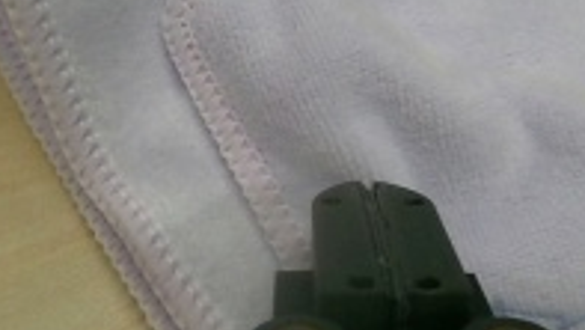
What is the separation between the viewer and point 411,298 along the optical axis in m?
0.077

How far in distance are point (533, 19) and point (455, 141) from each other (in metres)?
0.057

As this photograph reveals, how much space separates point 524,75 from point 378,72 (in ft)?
0.134

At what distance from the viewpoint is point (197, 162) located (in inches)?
4.22

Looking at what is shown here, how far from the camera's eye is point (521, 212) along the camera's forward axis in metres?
0.119

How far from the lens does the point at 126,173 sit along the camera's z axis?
0.322ft

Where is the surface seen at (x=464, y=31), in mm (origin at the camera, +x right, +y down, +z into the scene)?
(39, -30, 146)

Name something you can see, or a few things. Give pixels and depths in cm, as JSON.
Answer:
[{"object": "towel", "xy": [571, 63], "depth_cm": 15.3}]

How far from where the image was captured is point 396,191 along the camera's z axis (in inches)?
4.16

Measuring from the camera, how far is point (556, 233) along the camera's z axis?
4.64 inches

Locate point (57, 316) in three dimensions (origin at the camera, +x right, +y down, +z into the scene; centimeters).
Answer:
(-3.9, 2.5, 10.6)

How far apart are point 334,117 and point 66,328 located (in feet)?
0.188

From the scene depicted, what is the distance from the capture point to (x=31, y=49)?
0.098 m

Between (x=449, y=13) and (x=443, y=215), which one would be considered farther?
(x=449, y=13)

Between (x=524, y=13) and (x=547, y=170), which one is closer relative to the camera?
(x=547, y=170)

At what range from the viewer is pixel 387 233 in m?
0.092

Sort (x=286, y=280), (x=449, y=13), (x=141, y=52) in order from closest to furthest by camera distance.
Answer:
(x=286, y=280), (x=141, y=52), (x=449, y=13)

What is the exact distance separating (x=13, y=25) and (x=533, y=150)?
96 mm
